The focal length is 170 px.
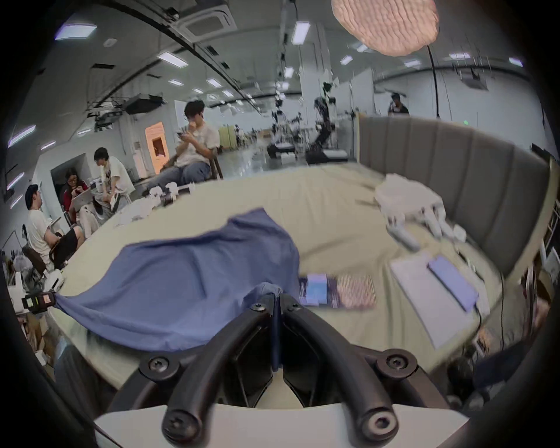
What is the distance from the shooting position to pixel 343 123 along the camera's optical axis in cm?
324.6

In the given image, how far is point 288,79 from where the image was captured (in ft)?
17.548

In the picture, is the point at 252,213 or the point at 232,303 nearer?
the point at 232,303

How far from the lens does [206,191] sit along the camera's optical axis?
35.15 inches

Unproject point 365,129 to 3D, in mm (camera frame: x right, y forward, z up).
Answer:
(545, 852, 607)

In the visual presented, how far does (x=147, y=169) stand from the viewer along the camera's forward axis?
5.798m

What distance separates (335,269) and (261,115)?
759.3cm

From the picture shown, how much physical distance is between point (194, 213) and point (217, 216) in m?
0.140

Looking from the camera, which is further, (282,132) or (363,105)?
(282,132)

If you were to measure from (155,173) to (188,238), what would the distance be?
824.2cm

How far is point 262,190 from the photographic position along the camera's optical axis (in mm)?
777

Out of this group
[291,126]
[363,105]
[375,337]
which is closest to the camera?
[375,337]

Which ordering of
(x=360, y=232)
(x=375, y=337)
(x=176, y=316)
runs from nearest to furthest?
(x=375, y=337) → (x=176, y=316) → (x=360, y=232)

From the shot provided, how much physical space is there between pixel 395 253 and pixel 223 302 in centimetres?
39.7

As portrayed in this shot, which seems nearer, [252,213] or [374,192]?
[252,213]

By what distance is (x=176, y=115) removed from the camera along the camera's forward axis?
5.062 metres

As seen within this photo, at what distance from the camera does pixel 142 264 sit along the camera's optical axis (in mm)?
380

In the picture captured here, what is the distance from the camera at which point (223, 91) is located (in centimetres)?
549.6

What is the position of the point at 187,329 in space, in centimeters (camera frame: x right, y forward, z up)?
(-15.8, 21.6, -17.8)

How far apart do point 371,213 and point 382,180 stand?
36.3 centimetres

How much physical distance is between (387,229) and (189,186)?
1071 mm

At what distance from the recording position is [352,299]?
26.6cm

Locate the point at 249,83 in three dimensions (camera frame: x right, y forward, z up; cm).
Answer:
(-133.5, 543.4, 611.3)
